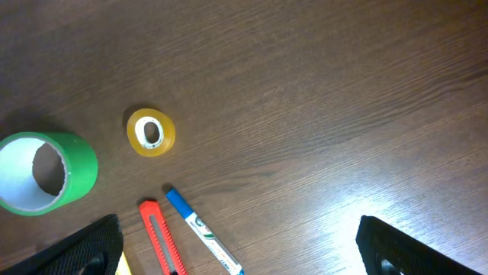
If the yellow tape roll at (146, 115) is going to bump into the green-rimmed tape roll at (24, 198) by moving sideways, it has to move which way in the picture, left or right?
left
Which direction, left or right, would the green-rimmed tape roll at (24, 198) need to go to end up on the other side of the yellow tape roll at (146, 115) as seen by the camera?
right
